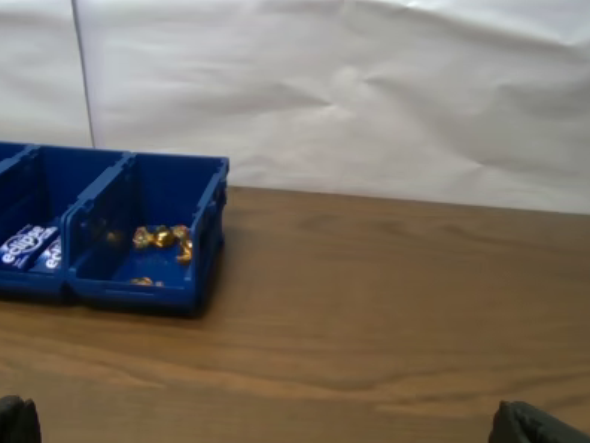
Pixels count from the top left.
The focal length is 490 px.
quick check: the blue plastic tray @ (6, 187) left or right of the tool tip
left
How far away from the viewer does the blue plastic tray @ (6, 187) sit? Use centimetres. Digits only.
43.3
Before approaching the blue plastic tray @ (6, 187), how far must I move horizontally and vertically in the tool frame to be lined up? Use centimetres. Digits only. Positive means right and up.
(-24.1, -8.0)
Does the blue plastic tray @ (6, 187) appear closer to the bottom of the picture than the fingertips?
no
